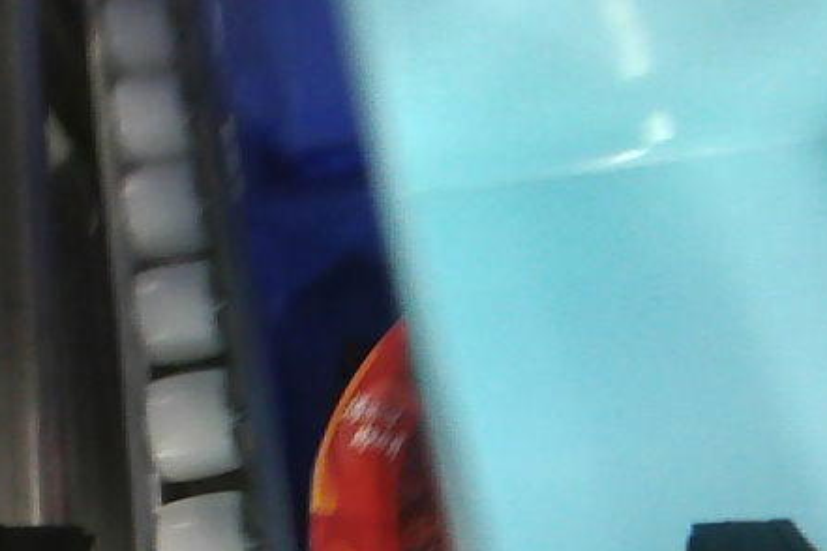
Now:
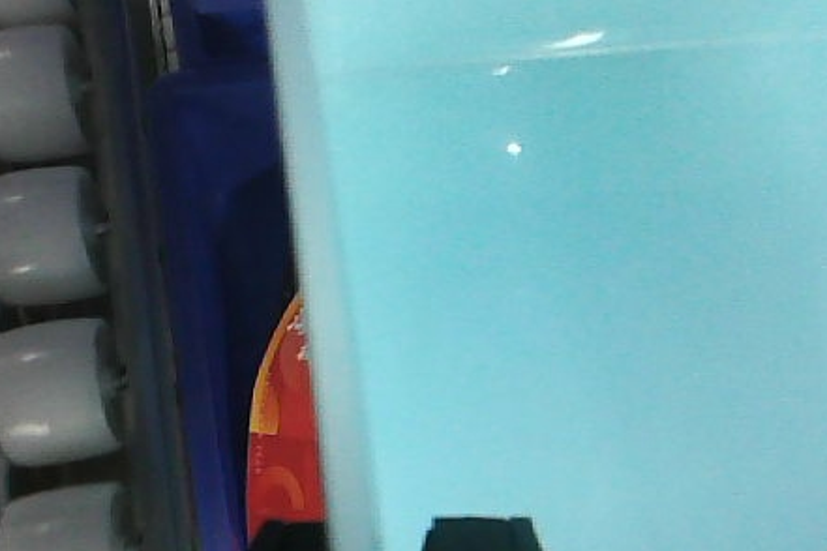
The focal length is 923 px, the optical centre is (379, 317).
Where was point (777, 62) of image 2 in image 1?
[697, 171]
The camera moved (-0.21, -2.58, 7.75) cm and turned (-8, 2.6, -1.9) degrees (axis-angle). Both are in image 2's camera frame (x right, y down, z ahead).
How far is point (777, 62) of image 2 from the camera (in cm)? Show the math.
In image 1: (697, 171)
Lens distortion: small
With the camera's turn undone = (697, 171) rotated by (8, -2.6, 1.9) degrees = (667, 49)
Shift in x = 667 - 777 = -110 px
Pixels from centre = 667 - 379 = 288 px
Depth = (focal length × move right - pixels from centre × move ahead) / shift = (923 × (-0.21) - 288 × 7.75) / (-110) = (-193.83 - 2232) / (-110) = -2425.83 / (-110) = 22.1 cm
